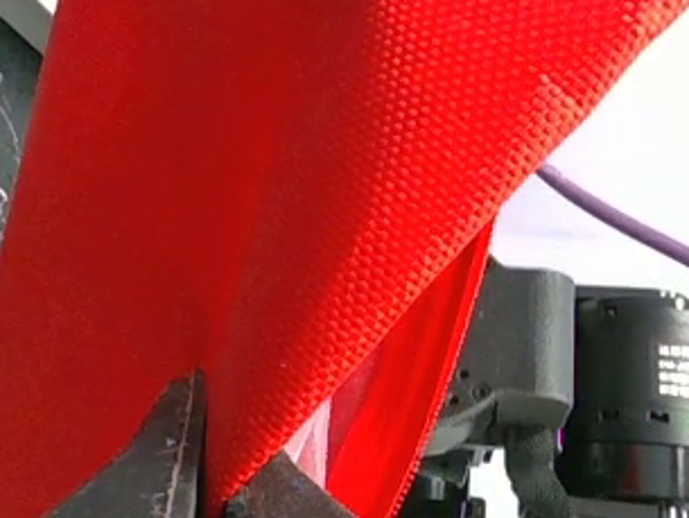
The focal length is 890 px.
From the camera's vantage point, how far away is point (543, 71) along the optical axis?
0.306 feet

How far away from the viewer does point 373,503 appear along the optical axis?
0.176m

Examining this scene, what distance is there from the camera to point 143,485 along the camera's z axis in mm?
93

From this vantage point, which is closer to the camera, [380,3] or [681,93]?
[380,3]

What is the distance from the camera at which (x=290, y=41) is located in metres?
0.114

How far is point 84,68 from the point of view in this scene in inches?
5.85

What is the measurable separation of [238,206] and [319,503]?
47mm

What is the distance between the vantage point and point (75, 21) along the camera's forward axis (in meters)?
0.150

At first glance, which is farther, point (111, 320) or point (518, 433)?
point (518, 433)

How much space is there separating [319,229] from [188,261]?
42 mm

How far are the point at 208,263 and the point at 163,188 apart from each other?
1.7cm

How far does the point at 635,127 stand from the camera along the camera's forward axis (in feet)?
2.233

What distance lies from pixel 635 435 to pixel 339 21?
22.4 cm

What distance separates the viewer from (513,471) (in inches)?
11.57

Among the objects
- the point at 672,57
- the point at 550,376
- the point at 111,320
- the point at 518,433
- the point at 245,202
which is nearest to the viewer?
the point at 245,202

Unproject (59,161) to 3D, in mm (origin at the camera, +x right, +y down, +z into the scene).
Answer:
(-51, -17, 154)

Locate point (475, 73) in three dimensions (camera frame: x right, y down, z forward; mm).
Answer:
(13, -19, 94)

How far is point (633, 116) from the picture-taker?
0.678 metres

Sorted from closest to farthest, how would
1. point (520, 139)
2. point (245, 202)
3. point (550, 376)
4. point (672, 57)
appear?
point (520, 139) → point (245, 202) → point (550, 376) → point (672, 57)

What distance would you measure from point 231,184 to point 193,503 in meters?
0.049

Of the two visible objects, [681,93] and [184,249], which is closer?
[184,249]

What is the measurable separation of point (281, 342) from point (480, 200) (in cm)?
2.6

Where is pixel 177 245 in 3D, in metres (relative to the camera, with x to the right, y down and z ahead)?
(-0.026, -0.002, 0.136)
